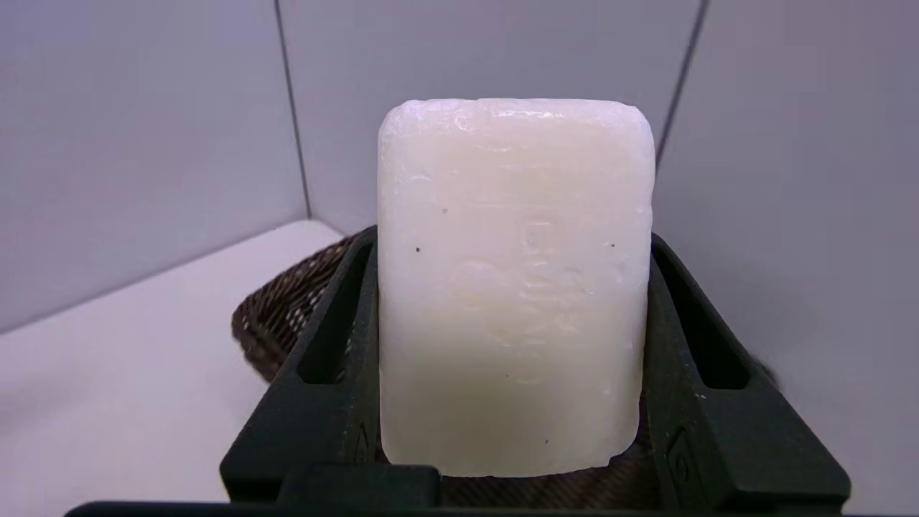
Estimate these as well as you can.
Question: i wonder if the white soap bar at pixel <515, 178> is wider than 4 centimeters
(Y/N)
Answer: Y

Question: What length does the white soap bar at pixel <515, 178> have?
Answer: about 9 centimeters

